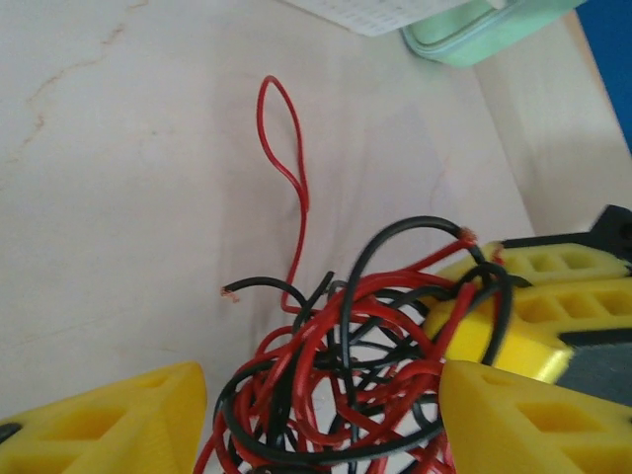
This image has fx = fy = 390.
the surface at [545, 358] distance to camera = 10.3 cm
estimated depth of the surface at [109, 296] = 14.5 cm
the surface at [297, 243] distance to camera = 21.9 cm
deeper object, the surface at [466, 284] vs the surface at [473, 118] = the surface at [473, 118]
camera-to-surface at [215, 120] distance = 20.3 cm
